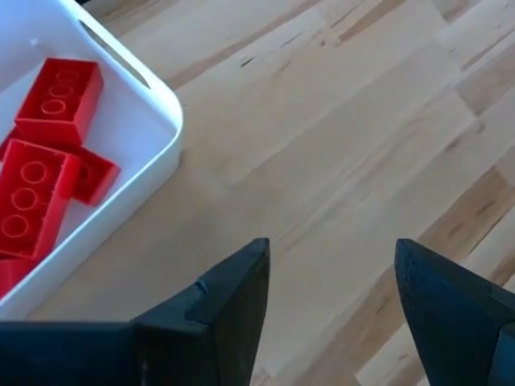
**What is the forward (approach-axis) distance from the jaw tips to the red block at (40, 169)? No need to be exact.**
The gripper's remaining advance to be level with the red block at (40, 169) is 10 centimeters.

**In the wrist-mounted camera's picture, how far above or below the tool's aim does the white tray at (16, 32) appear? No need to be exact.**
In the gripper's frame, the white tray's up/down displacement from the approach line is 8 centimeters up.

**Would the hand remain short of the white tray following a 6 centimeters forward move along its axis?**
Yes.

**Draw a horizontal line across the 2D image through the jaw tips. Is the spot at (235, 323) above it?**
No.

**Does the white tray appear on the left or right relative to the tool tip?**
In the photo, the white tray is found to the left of the gripper.

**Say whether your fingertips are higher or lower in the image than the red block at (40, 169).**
In the image, the fingertips appear lower than the red block at (40, 169).

